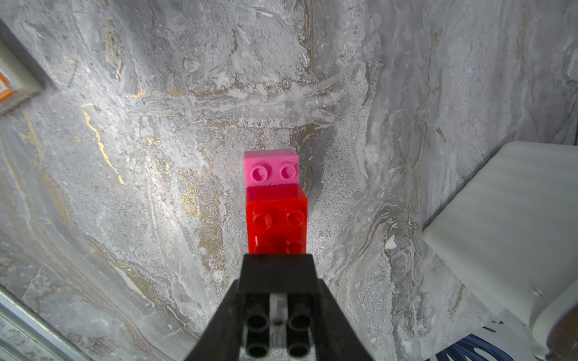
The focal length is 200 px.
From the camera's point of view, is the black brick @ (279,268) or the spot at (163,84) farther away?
The spot at (163,84).
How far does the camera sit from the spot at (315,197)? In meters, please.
Approximately 0.239 m.
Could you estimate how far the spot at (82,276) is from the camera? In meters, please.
Approximately 0.210 m.
